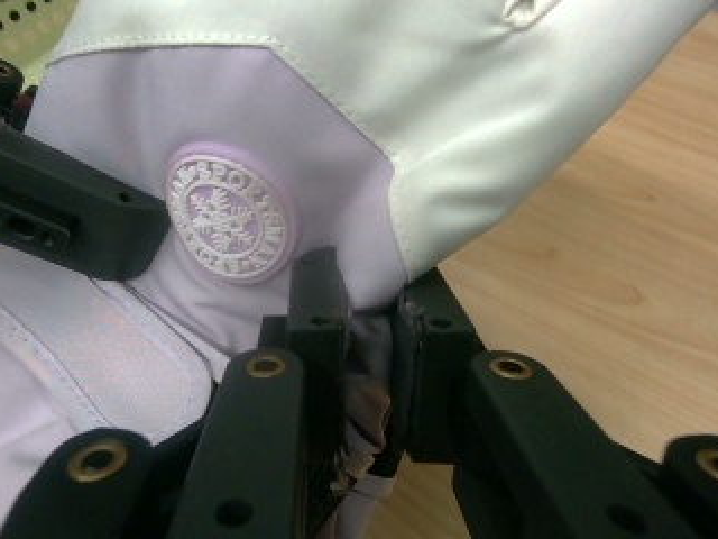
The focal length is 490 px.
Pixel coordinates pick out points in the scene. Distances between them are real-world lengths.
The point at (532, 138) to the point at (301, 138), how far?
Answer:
3.4cm
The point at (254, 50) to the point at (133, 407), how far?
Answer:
6.5cm
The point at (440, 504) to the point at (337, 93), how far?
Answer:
17.4cm
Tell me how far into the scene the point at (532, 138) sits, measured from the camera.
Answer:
7.3cm
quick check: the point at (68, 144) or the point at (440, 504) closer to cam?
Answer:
the point at (68, 144)
